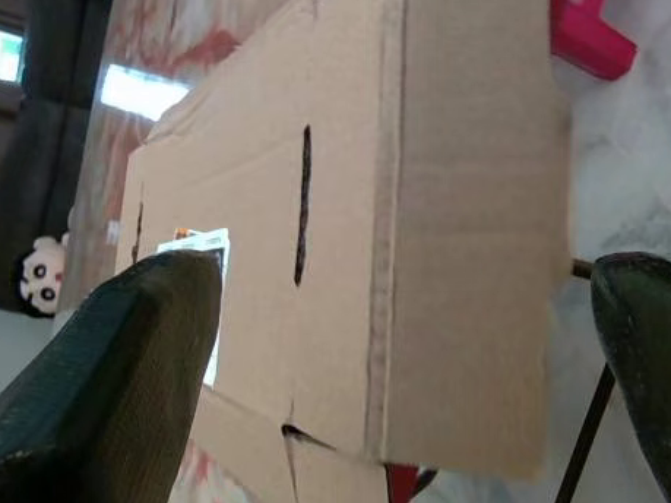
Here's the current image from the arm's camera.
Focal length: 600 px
| which farther the cardboard at x=373, y=241 vs the spot at x=660, y=396 | the cardboard at x=373, y=241 |
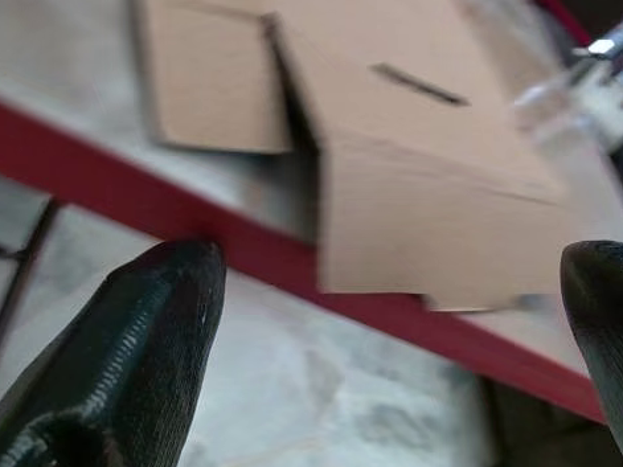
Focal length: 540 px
| which farther the box at x=412, y=155 vs the spot at x=110, y=126 | the box at x=412, y=155 |
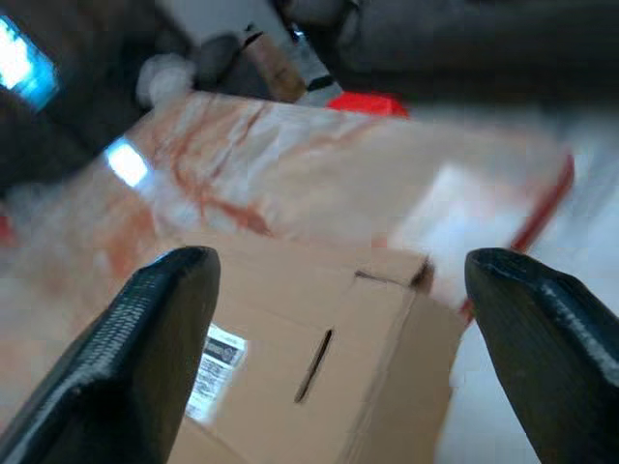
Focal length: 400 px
| which farther the cardboard at x=319, y=376 vs the spot at x=486, y=285 | the cardboard at x=319, y=376 |
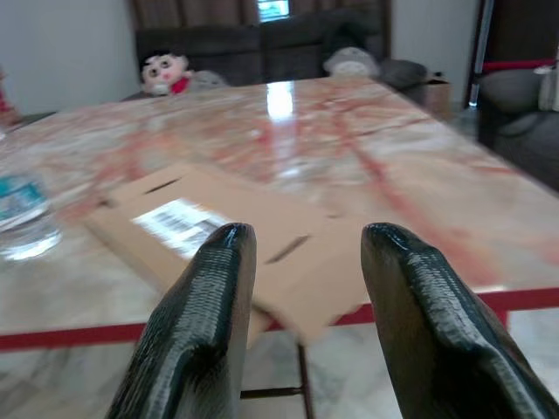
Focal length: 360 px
| which farther the spot at x=140, y=256 vs the spot at x=227, y=284 | the spot at x=140, y=256 |
